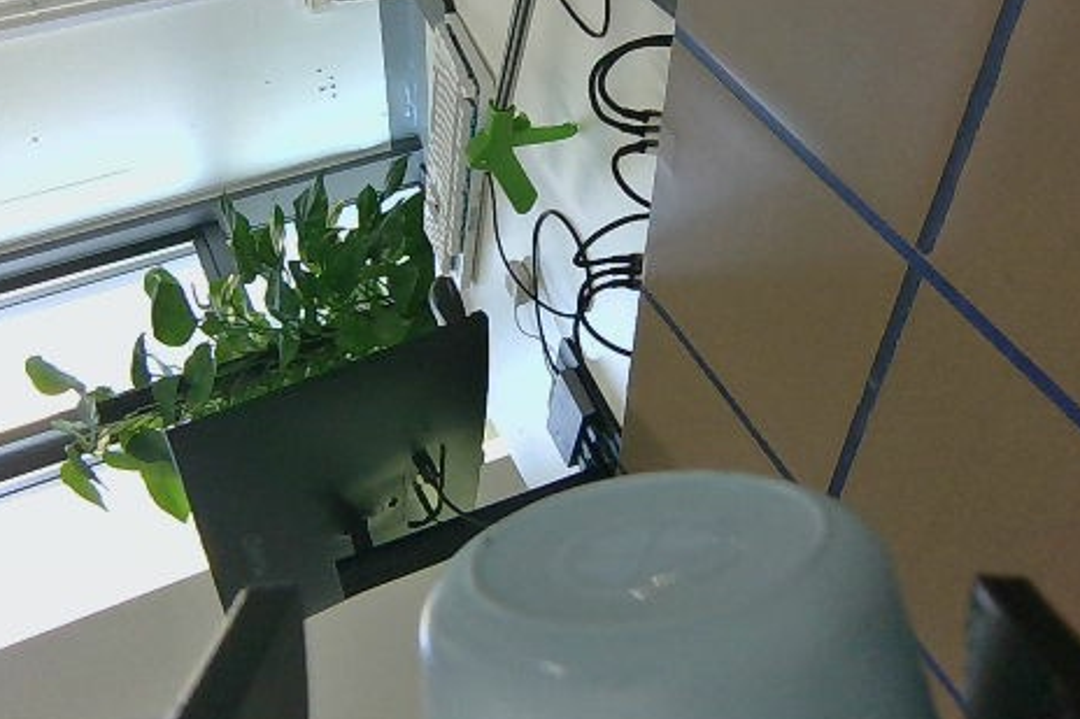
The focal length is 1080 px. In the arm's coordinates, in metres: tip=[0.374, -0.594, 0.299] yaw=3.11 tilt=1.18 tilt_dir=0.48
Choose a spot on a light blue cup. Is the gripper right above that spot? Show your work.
Light blue cup: pixel (662, 622)
Where the gripper would land: right of the image
Offset right in the image ≈ 0.027 m, after correcting for the viewing angle (in raw pixels, the point is left of the landing spot)
Offset up in the image ≈ 0.036 m
Image right, in the arm's axes = (cos(yaw), sin(yaw)) = (cos(3.11), sin(3.11)) = (-1.000, 0.032)
Image up, in the arm's axes = (-sin(yaw), cos(yaw)) = (-0.032, -1.000)
Move = offset right × image right + offset up × image up = 0.027 × (-1.000, 0.032) + 0.036 × (-0.032, -1.000) = (-0.028, -0.035) m
Target = tip + move = (0.374, -0.594) + (-0.028, -0.035) = (0.346, -0.629) m
Length of the move = √((-0.028)² + (-0.035)²) = 0.045 m
Lined up (within 0.02 m)? 0.045 ≥ 0.02, so no
